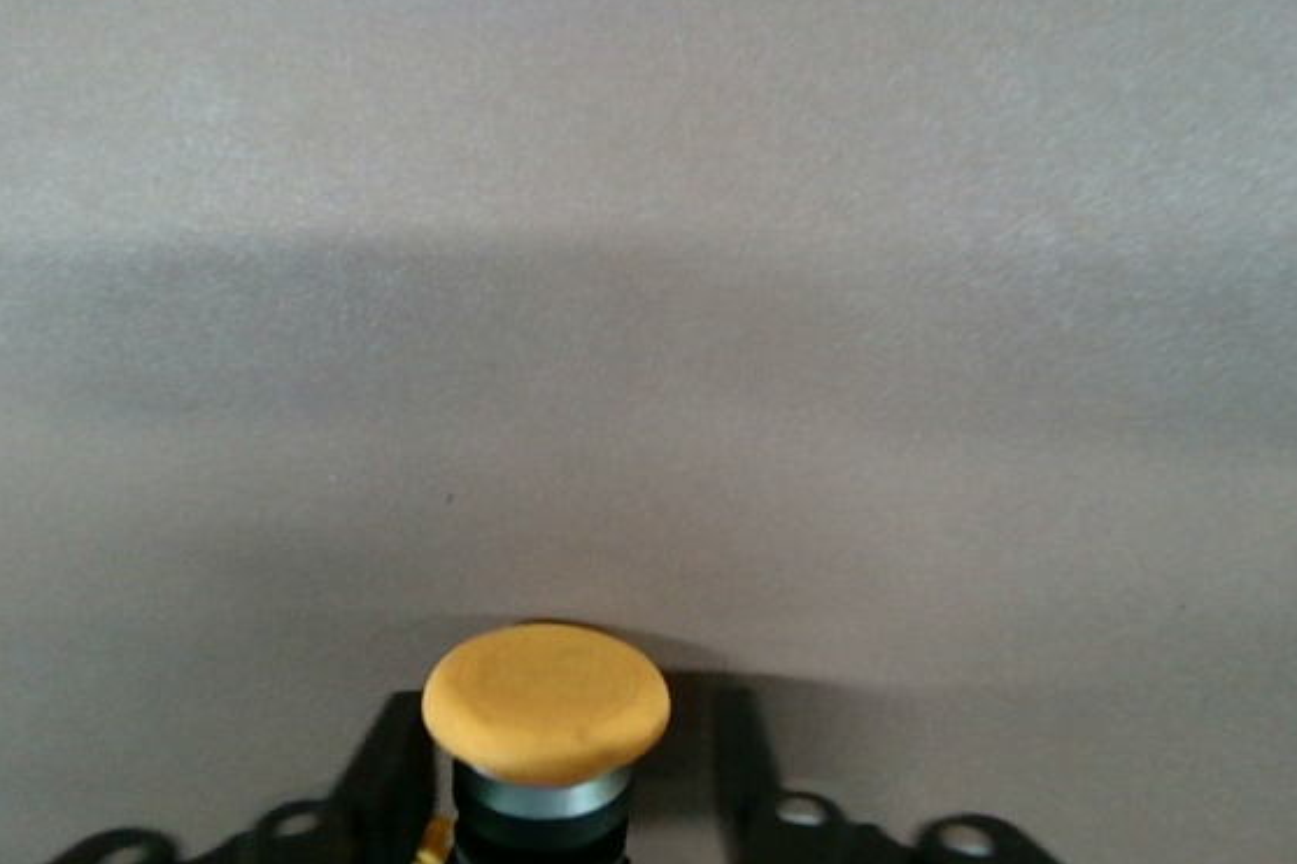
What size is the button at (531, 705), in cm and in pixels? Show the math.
Physical size ≈ 3.8 cm
Opposite edges: (422, 705), (669, 705)
Apparent size = 669 − 422 = 247 px
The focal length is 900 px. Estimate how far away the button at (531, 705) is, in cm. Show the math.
Depth = focal length × physical size / apparent size = 900 × 3.8 / 247 = 13.8 cm
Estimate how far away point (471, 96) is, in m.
0.147
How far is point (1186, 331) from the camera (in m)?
0.143
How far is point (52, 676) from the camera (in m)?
0.177
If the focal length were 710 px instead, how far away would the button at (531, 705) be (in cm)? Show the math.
Depth = focal length × physical size / apparent size = 710 × 3.8 / 247 = 10.9 cm
